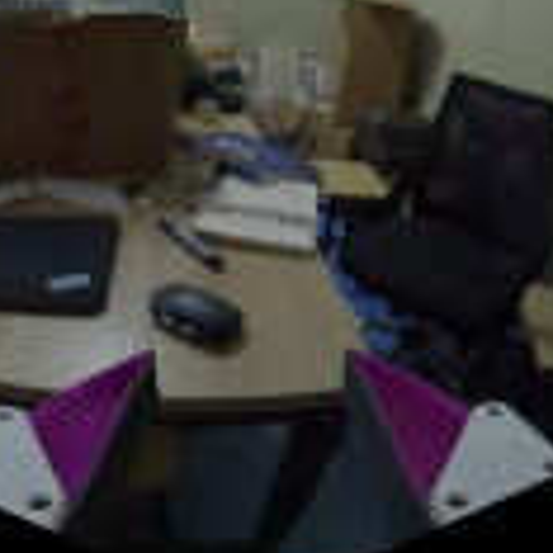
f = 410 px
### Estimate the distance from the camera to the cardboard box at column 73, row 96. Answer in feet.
about 2.1 feet

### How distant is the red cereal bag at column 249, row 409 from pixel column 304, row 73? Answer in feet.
not in frame

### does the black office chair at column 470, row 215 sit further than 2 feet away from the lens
yes

